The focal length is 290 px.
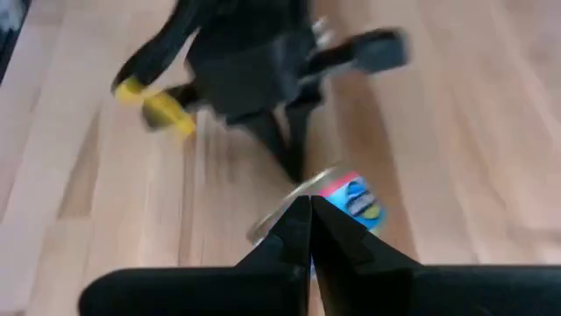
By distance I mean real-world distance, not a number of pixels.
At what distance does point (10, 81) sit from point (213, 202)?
28.5 cm

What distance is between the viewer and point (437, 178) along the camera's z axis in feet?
0.772

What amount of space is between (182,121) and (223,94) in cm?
6.0

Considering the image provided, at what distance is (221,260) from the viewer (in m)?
0.224

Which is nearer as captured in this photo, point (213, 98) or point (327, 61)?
point (213, 98)

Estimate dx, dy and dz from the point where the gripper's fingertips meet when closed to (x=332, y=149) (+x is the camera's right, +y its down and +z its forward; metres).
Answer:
(0.030, -0.027, 0.143)

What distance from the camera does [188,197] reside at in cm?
24.6

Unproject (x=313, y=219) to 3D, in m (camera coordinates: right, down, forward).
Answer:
(0.008, 0.018, 0.087)

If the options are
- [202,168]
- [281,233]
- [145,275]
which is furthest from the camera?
[202,168]

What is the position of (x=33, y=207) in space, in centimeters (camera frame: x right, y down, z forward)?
(-22.9, 4.4, 25.4)

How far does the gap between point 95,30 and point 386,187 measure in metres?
0.371

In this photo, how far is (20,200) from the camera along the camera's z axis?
0.845ft

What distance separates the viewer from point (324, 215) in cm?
8.6

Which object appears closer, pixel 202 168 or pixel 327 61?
pixel 327 61

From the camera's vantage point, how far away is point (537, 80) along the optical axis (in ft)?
0.860

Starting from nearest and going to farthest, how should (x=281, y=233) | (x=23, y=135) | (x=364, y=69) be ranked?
(x=281, y=233), (x=364, y=69), (x=23, y=135)

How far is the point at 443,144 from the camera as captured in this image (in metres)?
0.246

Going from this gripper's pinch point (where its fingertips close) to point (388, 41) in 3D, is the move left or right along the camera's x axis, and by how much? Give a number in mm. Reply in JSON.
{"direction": "right", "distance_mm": 50}

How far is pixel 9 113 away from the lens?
0.297 metres

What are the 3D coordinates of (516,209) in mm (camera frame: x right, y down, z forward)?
(181, 39, 221)

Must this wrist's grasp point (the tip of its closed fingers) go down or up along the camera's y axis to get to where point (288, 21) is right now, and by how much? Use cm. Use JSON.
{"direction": "up", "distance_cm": 8.1}

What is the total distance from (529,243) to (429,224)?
2.83 inches

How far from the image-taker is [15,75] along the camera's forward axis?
1.039 feet

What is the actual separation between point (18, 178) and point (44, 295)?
11.6 centimetres

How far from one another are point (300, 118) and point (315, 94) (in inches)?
0.77

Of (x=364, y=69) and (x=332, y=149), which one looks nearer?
(x=364, y=69)

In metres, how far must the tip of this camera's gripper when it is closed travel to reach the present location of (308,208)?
0.017
